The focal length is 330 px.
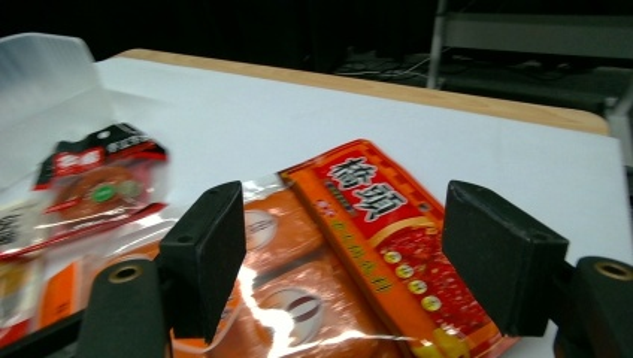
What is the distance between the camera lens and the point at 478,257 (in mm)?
83

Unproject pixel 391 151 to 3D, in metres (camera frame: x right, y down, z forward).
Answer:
(0.069, -0.025, 0.295)

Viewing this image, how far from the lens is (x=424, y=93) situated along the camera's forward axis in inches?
15.92

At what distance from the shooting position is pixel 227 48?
1593 mm

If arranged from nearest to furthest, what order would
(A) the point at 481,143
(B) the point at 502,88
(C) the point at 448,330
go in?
1. (C) the point at 448,330
2. (A) the point at 481,143
3. (B) the point at 502,88

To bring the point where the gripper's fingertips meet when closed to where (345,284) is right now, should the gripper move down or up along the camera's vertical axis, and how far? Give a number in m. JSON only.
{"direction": "down", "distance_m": 0.052}

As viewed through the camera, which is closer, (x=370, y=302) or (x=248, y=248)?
(x=370, y=302)

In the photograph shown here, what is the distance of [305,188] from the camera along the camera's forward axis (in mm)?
247

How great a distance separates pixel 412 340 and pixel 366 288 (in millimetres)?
34

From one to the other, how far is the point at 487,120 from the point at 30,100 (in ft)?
1.77

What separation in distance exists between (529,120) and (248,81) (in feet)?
1.12

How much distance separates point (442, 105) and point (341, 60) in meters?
1.79

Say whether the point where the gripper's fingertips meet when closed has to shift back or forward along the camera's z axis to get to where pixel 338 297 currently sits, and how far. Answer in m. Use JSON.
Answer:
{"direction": "forward", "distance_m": 0.060}

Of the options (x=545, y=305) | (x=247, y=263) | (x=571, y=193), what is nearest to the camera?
(x=545, y=305)

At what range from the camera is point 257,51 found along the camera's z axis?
5.604 feet

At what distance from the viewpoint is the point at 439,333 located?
162 mm

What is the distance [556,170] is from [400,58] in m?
1.97

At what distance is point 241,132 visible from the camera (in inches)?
13.69

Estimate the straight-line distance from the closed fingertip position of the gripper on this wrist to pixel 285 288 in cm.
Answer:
8.9

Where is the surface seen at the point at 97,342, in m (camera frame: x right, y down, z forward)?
(-0.032, 0.024, 0.047)

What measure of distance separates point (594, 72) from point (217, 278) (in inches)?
87.49

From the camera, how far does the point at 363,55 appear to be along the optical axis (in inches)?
84.44

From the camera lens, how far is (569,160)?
0.855 ft

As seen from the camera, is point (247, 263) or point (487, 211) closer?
point (487, 211)

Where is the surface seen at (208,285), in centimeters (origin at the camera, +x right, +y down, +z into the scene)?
(-2.3, 2.3, 7.0)

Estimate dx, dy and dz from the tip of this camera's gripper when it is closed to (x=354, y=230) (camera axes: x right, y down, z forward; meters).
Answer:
(0.016, 0.027, 0.101)

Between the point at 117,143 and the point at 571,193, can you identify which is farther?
the point at 117,143
